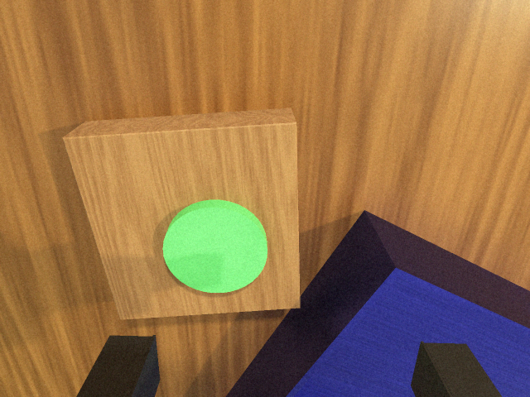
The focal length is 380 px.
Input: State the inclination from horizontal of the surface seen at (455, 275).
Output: 90 degrees.
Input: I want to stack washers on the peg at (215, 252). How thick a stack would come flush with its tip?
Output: 7 mm.
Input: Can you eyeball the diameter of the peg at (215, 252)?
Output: 43 mm.
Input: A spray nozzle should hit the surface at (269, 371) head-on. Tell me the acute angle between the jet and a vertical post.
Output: 90 degrees.
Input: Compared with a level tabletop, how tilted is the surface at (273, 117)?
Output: 90 degrees.
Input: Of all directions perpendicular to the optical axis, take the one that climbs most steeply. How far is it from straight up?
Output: 63 degrees.
